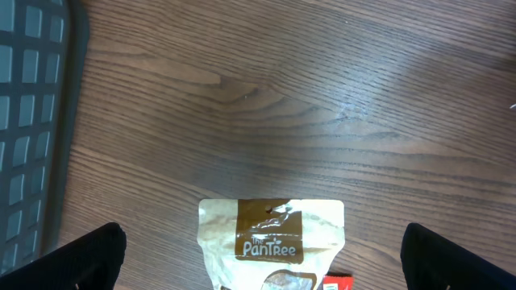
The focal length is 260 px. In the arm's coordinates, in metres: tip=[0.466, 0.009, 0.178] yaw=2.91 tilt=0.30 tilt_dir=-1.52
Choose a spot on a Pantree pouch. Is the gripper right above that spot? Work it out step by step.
Pantree pouch: pixel (272, 242)
Where the gripper would land: (274, 149)
Error right in the image: about 0.000 m
Error up in the image: about -0.093 m
Image right, in the arm's axes = (cos(yaw), sin(yaw)) = (cos(2.91), sin(2.91)) = (-0.973, 0.230)
Image up, in the arm's axes = (-sin(yaw), cos(yaw)) = (-0.230, -0.973)
Move = error right * image right + error up * image up = 0.000 * (-0.973, 0.230) + (-0.093) * (-0.230, -0.973) = (0.021, 0.090) m
Target = tip + move = (0.466, 0.009) + (0.021, 0.090) = (0.487, 0.099) m
Length of the move = sqrt(0.021^2 + 0.090^2) = 0.092 m
Lined up (within 0.02 m)? 0.092 >= 0.02, so no
